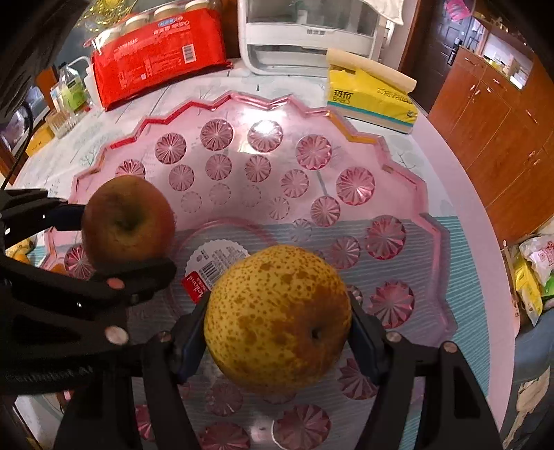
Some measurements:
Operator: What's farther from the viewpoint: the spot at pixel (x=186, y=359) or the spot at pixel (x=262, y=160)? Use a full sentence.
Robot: Of the spot at pixel (x=186, y=359) and the spot at pixel (x=262, y=160), the camera is farther from the spot at pixel (x=262, y=160).
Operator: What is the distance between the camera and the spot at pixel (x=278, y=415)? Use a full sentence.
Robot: The camera sees the spot at pixel (x=278, y=415) at a depth of 8.3 cm.
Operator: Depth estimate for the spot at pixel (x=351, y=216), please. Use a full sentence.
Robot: Along the camera's viewing axis, the spot at pixel (x=351, y=216) is 14.2 cm out.
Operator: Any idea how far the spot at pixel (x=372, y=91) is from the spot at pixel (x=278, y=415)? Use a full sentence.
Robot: As the crow flies, the spot at pixel (x=372, y=91) to the spot at pixel (x=278, y=415) is 34.0 cm.
